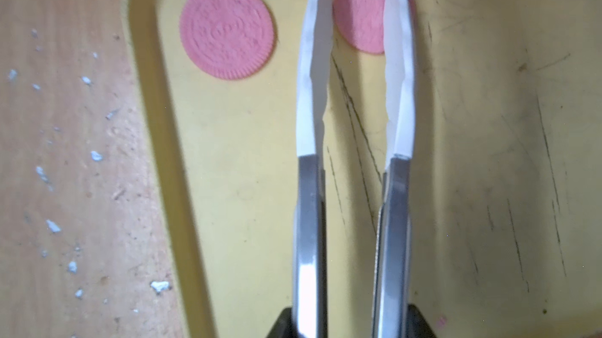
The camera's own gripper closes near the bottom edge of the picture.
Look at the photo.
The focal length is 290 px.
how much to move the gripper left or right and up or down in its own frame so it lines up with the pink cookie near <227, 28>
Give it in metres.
0.06m to the left, 0.08m up
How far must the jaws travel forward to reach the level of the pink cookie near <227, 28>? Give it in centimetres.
Roughly 9cm
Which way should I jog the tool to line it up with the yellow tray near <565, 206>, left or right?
Right
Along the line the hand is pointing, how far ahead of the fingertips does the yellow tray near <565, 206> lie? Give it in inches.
Roughly 3in
